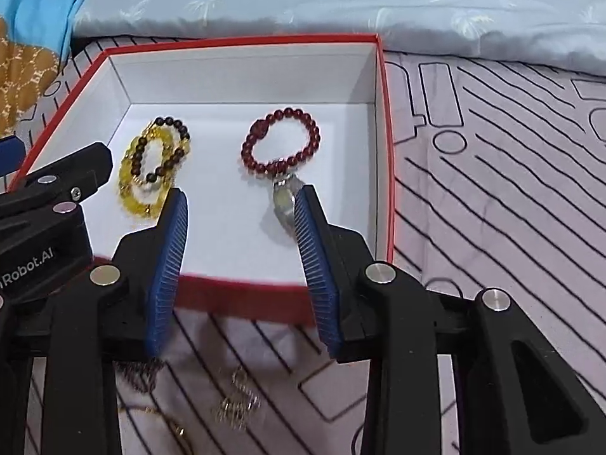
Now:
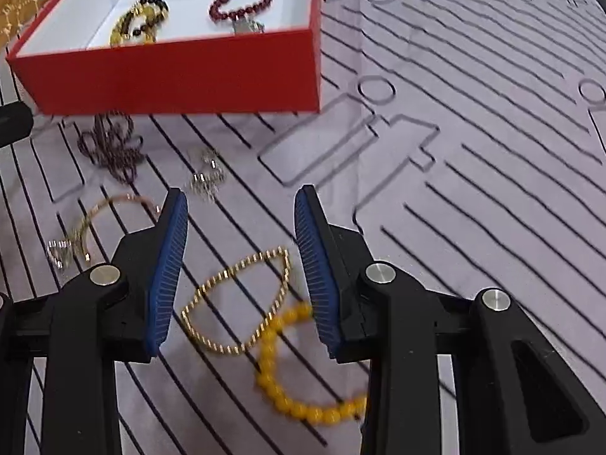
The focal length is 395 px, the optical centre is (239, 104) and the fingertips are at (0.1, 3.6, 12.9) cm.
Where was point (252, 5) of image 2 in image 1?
[296, 153]
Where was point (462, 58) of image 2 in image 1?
[539, 245]
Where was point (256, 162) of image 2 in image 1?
[297, 393]
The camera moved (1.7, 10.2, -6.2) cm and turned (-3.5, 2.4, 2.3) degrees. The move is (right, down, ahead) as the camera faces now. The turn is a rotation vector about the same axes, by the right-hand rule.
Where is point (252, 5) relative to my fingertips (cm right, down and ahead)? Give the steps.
Same point in image 1: (296, 153)
Lens distortion: small
With the camera's turn undone = (296, 153) rotated by (3.5, -2.4, -2.3) degrees = (280, 126)
Parallax in y = 126 − 5 = 121 px
Pixels from centre = 126 − 104 = 22 px
Depth = (focal length × move down − pixels from centre × move ahead) / parallax = (395 × 10.2 − 22 × (-6.2)) / 121 = (4029 − (-136.4)) / 121 = 4165.4 / 121 = 34.4 cm
Right of the camera ≈ 1.2 cm
Down from the camera ≈ -8.8 cm
Offset = (right, down, depth) − fingertips = (1.2, -8.8, 34.4) − (0.1, 3.6, 12.9) = (1.1, -12.4, 21.5) cm
Between the fingers? no
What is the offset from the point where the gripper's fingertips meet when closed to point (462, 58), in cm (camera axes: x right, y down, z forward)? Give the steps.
Same point in image 1: (539, 245)
Lens distortion: too large to triangulate
Estimated depth ≈ 25.5 cm
Right of the camera ≈ 16.4 cm
Down from the camera ≈ -3.3 cm
Offset = (right, down, depth) − fingertips = (16.4, -3.3, 25.5) − (0.1, 3.6, 12.9) = (16.3, -6.9, 12.6) cm
Between the fingers? no
